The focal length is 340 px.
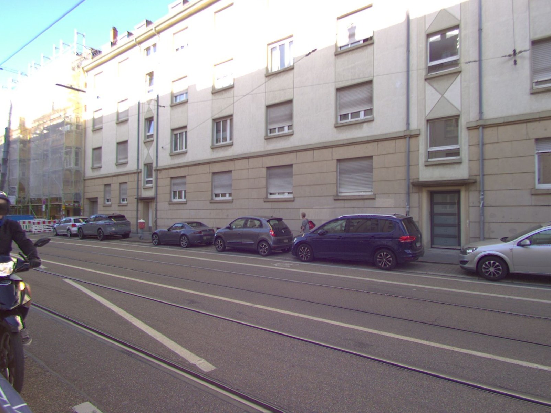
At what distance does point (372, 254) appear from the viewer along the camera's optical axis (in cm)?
1059

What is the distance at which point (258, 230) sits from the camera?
1366cm

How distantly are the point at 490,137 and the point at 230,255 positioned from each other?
10.4 m

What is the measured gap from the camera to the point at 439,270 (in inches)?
405

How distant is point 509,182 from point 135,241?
1801cm

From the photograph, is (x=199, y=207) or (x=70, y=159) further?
(x=70, y=159)

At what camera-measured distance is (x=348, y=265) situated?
11353 millimetres

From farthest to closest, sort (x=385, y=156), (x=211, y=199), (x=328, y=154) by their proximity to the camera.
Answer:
(x=211, y=199) → (x=328, y=154) → (x=385, y=156)

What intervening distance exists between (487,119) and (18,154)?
4226 centimetres

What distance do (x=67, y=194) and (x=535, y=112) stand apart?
3210 cm

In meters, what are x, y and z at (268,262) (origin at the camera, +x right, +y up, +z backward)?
(-0.26, -1.84, -11.62)

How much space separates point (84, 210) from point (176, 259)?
2358 cm

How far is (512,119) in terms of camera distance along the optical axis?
38.9ft

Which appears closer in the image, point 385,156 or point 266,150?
point 385,156

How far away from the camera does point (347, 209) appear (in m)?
15.4

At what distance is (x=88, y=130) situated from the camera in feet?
99.9

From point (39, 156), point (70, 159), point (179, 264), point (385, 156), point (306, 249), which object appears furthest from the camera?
point (39, 156)

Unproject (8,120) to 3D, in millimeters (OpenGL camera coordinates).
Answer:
(-29807, 9285, -37397)

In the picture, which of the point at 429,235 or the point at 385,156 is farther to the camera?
the point at 385,156

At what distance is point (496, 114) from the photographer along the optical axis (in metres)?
12.3

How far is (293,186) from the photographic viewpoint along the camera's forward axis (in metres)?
17.2

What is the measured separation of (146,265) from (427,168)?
1076 cm

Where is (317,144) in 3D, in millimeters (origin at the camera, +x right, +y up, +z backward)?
(1977, 2861, -16245)
